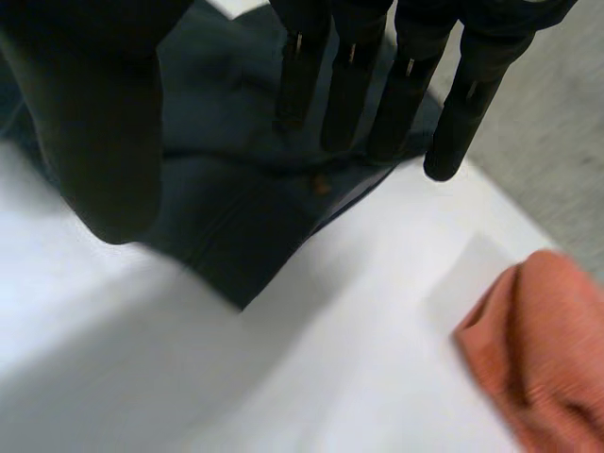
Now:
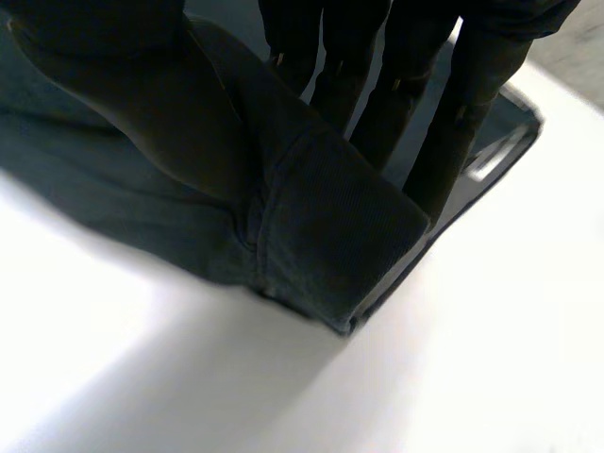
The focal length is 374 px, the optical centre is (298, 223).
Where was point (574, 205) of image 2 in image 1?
[416, 269]
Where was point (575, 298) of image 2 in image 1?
[384, 407]
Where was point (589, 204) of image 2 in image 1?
[434, 268]
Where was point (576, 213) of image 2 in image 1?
[415, 280]
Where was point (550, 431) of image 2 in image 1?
out of view
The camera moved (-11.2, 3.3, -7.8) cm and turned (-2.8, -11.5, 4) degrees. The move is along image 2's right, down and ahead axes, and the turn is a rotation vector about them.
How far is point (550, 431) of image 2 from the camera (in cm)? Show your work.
In image 1: out of view, so can't triangulate
Depth ≈ 21.0 cm
